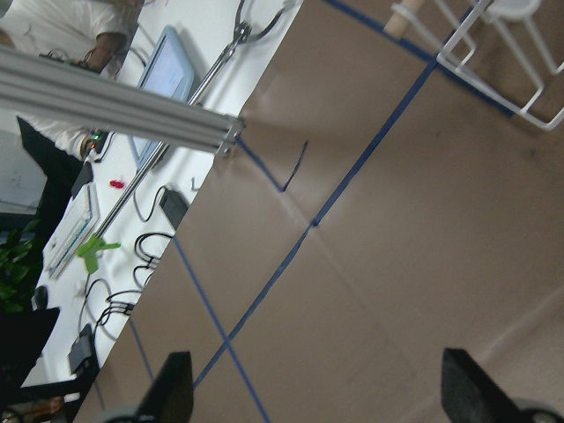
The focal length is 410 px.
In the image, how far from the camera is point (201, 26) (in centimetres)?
89.7

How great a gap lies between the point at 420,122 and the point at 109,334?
3.097 feet

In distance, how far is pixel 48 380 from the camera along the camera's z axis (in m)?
1.41

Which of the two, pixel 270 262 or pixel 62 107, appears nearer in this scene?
pixel 62 107

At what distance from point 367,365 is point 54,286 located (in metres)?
1.34

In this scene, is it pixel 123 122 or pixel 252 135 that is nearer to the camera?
pixel 123 122

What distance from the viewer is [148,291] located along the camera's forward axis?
82.5 cm

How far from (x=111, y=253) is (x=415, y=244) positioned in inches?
36.72

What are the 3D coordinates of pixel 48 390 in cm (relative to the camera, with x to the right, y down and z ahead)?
(-63.1, 48.2, 109.5)

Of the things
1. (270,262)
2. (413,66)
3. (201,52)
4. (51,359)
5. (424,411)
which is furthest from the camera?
(51,359)

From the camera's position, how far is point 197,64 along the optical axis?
894 millimetres

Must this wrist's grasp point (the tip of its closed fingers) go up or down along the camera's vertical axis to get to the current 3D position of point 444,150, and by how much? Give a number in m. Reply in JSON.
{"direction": "up", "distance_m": 0.120}

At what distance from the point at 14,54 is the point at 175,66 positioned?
1.623 feet

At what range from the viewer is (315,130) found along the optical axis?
54.2 centimetres

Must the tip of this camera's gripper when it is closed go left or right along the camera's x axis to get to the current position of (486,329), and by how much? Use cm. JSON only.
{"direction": "right", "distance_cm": 17.6}

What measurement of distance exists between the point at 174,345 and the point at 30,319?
1.471ft

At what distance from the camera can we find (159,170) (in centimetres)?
97.5

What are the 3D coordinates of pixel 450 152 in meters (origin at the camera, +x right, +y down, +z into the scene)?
(0.168, -0.059, 0.413)

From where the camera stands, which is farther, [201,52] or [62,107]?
[201,52]

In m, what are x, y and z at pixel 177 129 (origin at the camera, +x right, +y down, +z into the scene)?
(-0.149, -0.116, 0.575)

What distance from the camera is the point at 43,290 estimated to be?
59.62 inches

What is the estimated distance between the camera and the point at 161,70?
3.091 ft

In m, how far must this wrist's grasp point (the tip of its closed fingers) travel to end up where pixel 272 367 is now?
0.43

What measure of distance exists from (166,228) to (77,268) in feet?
1.83

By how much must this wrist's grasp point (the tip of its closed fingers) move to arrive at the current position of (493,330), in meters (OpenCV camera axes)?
(0.180, 0.051, 0.213)

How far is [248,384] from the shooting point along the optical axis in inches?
23.46

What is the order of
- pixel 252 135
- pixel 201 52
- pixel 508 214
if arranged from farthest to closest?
1. pixel 201 52
2. pixel 252 135
3. pixel 508 214
